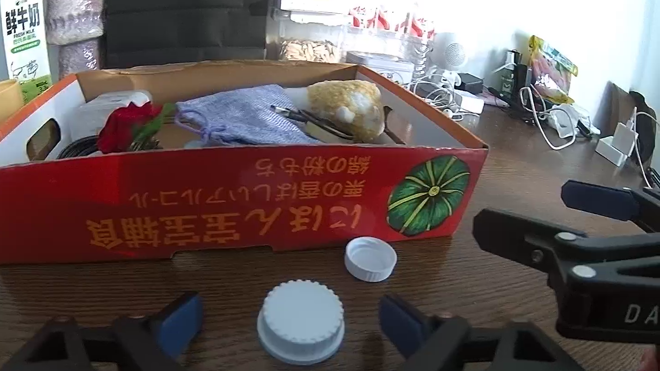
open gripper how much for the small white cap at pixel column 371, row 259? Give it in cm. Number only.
3.1

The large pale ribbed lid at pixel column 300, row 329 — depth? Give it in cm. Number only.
14.0

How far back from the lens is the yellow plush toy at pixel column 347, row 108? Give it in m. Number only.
0.260

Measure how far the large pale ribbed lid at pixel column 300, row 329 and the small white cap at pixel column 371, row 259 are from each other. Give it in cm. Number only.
7.1

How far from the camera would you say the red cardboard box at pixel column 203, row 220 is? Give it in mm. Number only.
173

